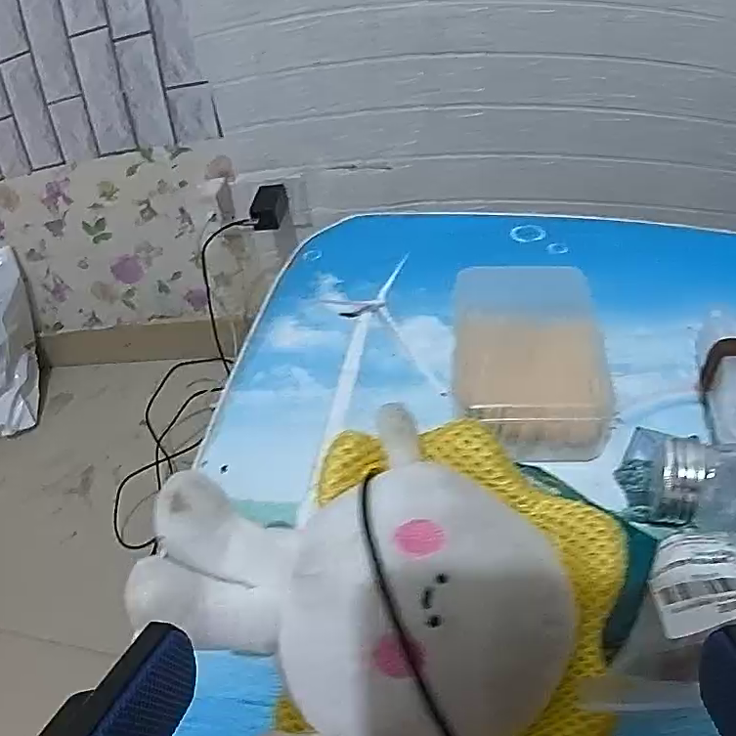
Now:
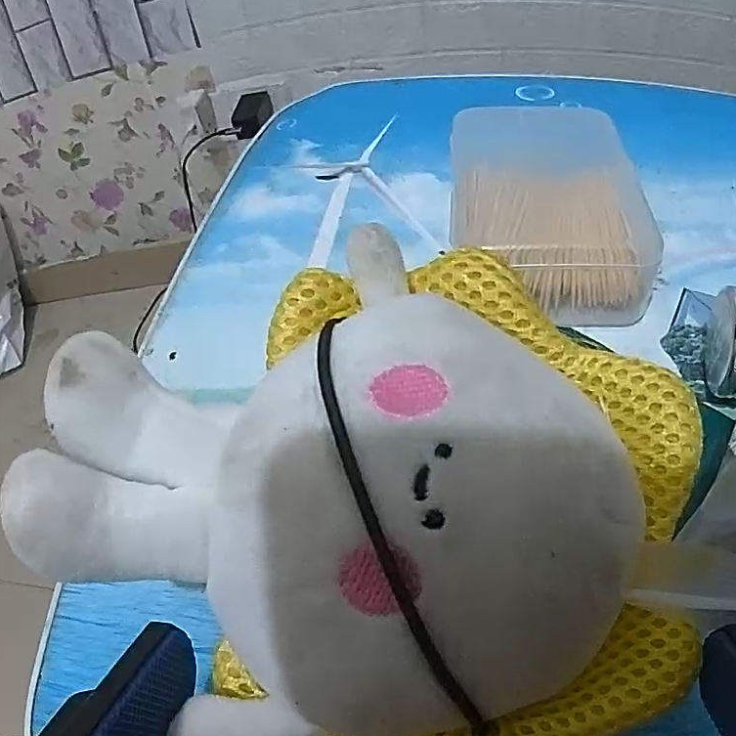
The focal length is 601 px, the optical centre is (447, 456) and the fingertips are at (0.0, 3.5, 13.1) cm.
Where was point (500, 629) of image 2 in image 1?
[477, 692]
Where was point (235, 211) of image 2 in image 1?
[270, 341]
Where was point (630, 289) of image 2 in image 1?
[590, 434]
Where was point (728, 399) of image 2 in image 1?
[660, 521]
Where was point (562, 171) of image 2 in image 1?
[542, 324]
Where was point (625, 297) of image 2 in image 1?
[586, 439]
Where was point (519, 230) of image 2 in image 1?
[505, 379]
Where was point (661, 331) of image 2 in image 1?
[614, 465]
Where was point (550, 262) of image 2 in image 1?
[527, 417]
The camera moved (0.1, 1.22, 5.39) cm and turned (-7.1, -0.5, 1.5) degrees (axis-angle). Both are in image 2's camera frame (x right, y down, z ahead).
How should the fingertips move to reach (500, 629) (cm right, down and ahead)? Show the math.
Same point in image 1: (477, 692)
Lens distortion: too large to triangulate
Depth ≈ 9.2 cm
Right of the camera = (x − centre x) × depth ÷ focal length = (500 − 447) × 9.2 ÷ 601 = 0.8 cm
Down from the camera = (y − centre y) × depth ÷ focal length = (629 − 456) × 9.2 ÷ 601 = 2.6 cm
From the fingertips = (right, down, depth) − fingertips = (0.8, 2.6, 9.2) − (0.0, 3.5, 13.1) = (0.8, -0.9, -3.9) cm
Would the fingertips close on that exact spot? maybe
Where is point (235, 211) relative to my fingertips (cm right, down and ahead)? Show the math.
Same point in image 1: (270, 341)
Lens distortion: too large to triangulate
Depth ≈ 22.9 cm
Right of the camera ≈ -9.0 cm
Down from the camera ≈ -10.4 cm
From the fingertips = (right, down, depth) − fingertips = (-9.0, -10.4, 22.9) − (0.0, 3.5, 13.1) = (-9.0, -13.9, 9.8) cm
Would the fingertips close on that exact spot? no
